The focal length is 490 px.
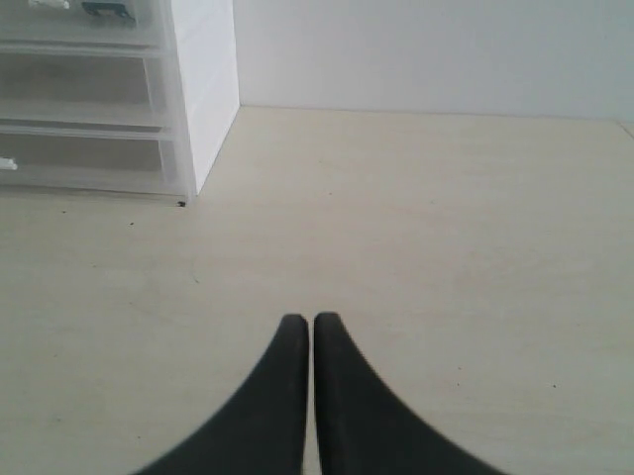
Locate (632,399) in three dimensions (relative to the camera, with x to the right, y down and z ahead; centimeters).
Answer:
(19.8, 11.3, 30.7)

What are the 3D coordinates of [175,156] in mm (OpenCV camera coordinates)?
(-131, -57, 458)

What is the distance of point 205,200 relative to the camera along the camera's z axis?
484mm

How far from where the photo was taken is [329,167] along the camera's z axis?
21.34 inches

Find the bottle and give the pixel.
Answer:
[108,11]

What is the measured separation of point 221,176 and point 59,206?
0.512 feet

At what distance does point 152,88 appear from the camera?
1.386 ft

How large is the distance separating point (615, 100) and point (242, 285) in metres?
0.552

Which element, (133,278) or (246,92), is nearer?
(133,278)

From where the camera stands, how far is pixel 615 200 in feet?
1.630

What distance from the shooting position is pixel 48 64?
419 millimetres

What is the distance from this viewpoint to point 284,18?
0.607m

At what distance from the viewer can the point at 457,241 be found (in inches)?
17.14

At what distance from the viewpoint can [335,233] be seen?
0.443 m

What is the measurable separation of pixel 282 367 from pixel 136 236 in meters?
0.378

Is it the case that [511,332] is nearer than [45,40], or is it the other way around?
[511,332]

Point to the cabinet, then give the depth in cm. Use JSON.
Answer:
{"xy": [203, 88], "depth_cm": 48.8}

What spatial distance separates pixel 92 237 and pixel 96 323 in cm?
10.7

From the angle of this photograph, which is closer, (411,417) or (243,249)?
(411,417)
